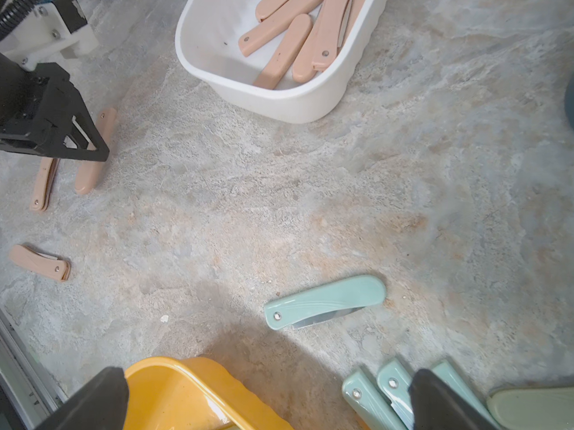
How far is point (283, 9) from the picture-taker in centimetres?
29.9

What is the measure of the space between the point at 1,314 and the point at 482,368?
51.5 cm

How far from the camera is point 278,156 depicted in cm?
29.0

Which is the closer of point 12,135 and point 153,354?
point 12,135

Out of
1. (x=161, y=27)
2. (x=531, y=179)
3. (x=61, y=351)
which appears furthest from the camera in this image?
(x=161, y=27)

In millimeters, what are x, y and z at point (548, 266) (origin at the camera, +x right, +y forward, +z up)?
(178, 215, -33)

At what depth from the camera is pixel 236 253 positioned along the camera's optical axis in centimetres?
28.0

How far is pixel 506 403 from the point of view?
204 mm

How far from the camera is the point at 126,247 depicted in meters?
0.318

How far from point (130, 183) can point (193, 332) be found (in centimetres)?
18.1

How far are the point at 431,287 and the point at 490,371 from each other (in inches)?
2.35

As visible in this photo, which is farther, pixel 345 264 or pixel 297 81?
pixel 297 81

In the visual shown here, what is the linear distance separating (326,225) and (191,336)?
0.523 feet

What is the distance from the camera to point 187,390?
0.844ft

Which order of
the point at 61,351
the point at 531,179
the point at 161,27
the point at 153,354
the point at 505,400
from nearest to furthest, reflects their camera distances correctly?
the point at 505,400 → the point at 531,179 → the point at 153,354 → the point at 61,351 → the point at 161,27

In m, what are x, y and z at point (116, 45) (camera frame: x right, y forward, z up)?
(-0.242, 0.394, 0.223)

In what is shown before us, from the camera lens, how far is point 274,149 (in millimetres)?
292

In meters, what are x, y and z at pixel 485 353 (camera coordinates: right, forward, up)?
(0.136, 0.214, -0.089)

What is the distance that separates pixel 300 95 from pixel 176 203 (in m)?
0.176

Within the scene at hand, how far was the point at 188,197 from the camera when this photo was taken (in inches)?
12.15

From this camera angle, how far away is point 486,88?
0.247 metres

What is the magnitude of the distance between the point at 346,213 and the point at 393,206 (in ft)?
0.126

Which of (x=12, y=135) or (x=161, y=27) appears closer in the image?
(x=12, y=135)
